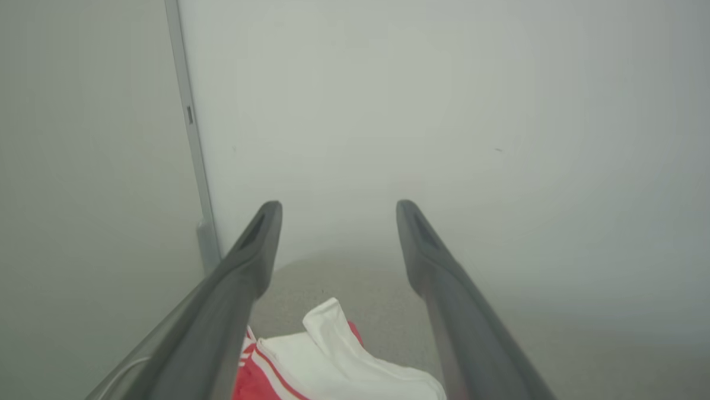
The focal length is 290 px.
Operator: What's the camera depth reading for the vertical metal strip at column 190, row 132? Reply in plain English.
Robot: Around 64 centimeters.
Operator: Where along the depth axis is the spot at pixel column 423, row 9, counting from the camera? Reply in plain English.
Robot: It's roughly 43 centimeters from the lens.
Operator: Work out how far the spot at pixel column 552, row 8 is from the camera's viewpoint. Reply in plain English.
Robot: Somewhere near 38 centimeters.
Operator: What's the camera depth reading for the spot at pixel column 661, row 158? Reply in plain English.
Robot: Estimated at 40 centimeters.
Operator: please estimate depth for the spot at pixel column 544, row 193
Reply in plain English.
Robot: Estimated at 48 centimeters.
